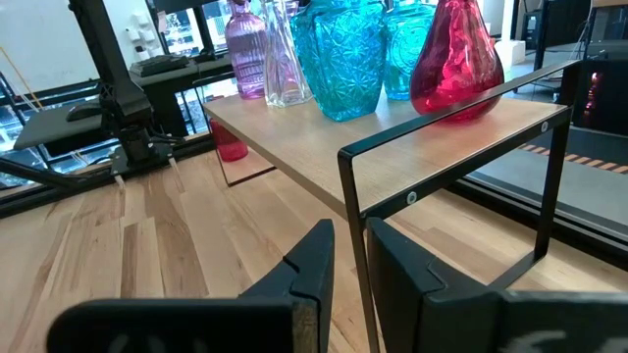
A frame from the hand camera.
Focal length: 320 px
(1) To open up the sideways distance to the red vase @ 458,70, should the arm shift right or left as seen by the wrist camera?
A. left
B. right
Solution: A
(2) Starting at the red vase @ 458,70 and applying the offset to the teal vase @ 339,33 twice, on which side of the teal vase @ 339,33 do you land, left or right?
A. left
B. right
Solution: A
